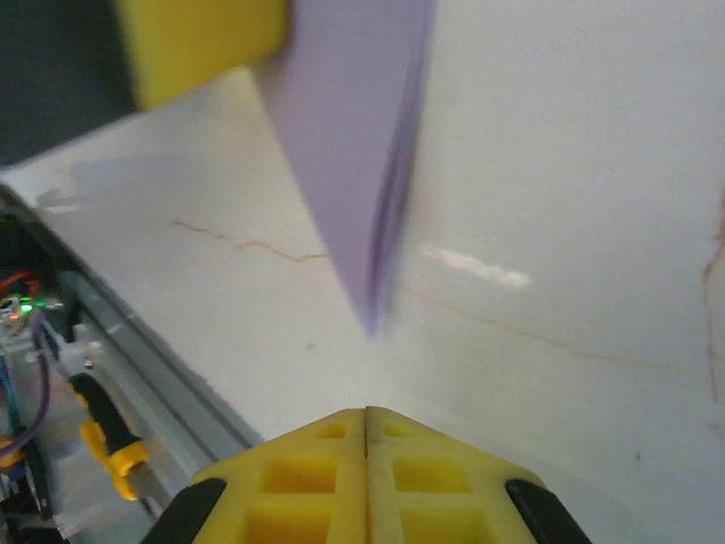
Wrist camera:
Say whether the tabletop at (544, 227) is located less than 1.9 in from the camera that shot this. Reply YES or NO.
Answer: NO
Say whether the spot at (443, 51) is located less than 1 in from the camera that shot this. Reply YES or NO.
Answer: NO
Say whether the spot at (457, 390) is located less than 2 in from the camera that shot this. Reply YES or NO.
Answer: NO
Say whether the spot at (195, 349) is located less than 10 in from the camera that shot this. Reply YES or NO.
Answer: YES
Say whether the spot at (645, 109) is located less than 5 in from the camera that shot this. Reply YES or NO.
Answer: YES
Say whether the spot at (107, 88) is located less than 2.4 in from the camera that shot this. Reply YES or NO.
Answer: NO
